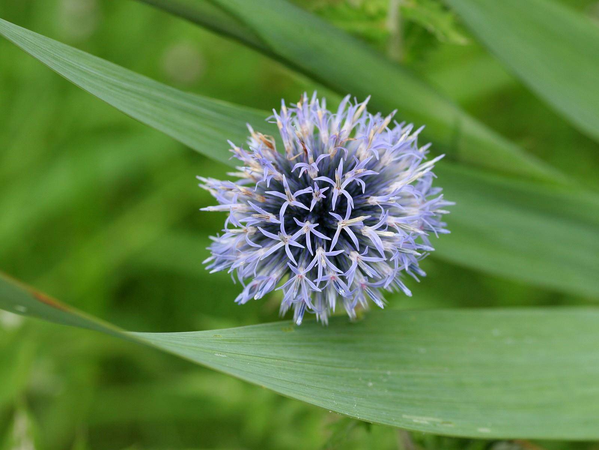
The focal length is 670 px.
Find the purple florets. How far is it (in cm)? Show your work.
Pixel: (328, 209)
Edge pixels: (205, 261), (441, 156)
Apparent span = sqrt((441 - 205)^2 + (261 - 156)^2) = 258 px
True span ≈ 4.4 cm
Distance from the camera = focal length * true span / apparent span = 670 * 4.4 / 258 = 11.4 cm
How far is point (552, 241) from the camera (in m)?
0.143
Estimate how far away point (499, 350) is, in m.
0.122
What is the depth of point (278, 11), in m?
0.125
